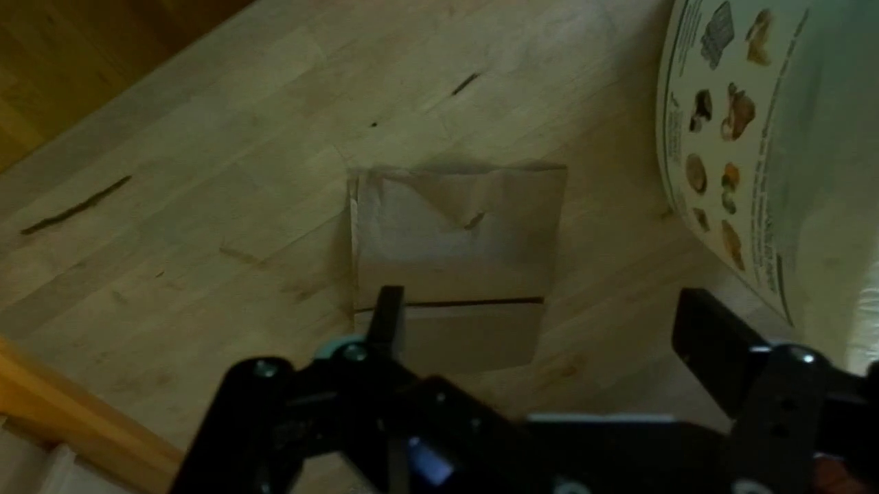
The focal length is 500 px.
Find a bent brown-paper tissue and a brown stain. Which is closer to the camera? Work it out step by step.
Bent brown-paper tissue: pixel (453, 230), depth ≈ 38.7 cm
Brown stain: pixel (99, 196), depth ≈ 32.7 cm
Comparison: 32.7 < 38.7
Closer: brown stain
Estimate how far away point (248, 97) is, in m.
0.314
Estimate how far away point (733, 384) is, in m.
0.129
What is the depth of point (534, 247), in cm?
41.3
